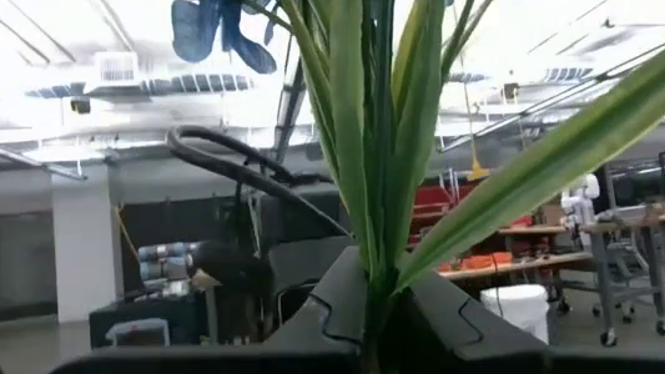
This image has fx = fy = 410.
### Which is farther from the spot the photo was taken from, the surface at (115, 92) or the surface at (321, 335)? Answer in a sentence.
Of the surface at (115, 92) and the surface at (321, 335), the one with the larger depth is the surface at (115, 92).

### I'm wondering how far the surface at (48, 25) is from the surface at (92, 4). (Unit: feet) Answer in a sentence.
The surface at (92, 4) and the surface at (48, 25) are 1.5 feet apart.

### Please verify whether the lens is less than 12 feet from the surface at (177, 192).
no

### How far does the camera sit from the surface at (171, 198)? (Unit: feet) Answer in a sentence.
The z-distance from the camera to the surface at (171, 198) is 14.1 feet.

